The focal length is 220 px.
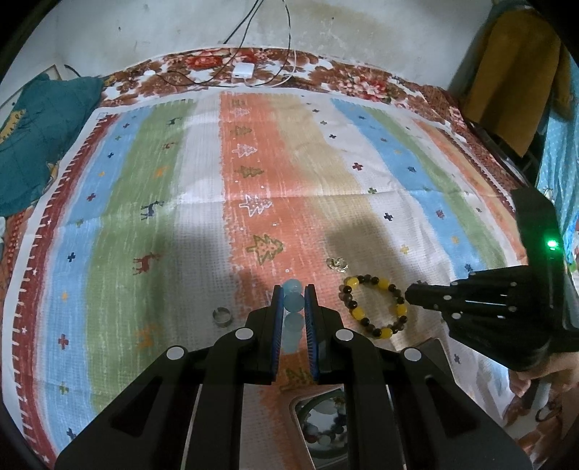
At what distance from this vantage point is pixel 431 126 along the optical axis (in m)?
0.68

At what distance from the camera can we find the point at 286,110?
1.519 feet

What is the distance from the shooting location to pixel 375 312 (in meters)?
0.23

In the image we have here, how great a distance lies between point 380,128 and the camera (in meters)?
0.51

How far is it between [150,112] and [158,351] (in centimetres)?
52.6

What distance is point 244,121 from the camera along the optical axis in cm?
40.6

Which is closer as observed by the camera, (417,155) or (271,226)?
(271,226)

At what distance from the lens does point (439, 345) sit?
0.15 metres

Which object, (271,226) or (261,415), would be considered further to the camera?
(271,226)

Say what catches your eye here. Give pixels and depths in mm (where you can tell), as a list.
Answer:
- yellow-and-dark bead bracelet [375,306]
- striped blanket [181,217]: 251 mm
- pale blue bead bracelet [292,302]
- silver ring [222,316]

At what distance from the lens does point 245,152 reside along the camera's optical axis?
1.141 ft

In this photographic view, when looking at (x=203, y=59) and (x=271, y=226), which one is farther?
(x=203, y=59)

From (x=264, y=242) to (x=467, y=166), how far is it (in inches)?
29.07

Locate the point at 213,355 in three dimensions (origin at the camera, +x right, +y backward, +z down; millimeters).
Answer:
(-27, -65, 39)

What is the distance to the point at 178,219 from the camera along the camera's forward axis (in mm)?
249

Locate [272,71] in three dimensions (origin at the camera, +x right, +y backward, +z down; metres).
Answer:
(-0.072, -0.607, -0.579)

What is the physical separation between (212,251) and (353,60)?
103.7 centimetres

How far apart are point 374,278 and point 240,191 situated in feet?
0.68
